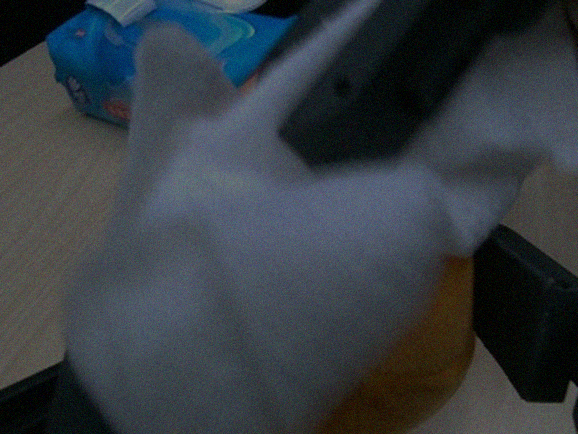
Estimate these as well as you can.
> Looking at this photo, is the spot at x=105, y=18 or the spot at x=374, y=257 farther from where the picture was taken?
the spot at x=105, y=18
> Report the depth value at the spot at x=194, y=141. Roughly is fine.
roughly 7cm
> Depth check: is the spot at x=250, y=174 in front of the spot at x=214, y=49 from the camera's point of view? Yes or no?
yes
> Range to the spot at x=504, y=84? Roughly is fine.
roughly 6cm
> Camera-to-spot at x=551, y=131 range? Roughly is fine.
roughly 6cm
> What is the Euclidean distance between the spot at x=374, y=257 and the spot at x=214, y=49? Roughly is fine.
roughly 27cm
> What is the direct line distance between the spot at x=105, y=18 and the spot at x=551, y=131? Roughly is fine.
roughly 35cm
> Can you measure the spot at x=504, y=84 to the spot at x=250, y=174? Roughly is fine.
roughly 5cm
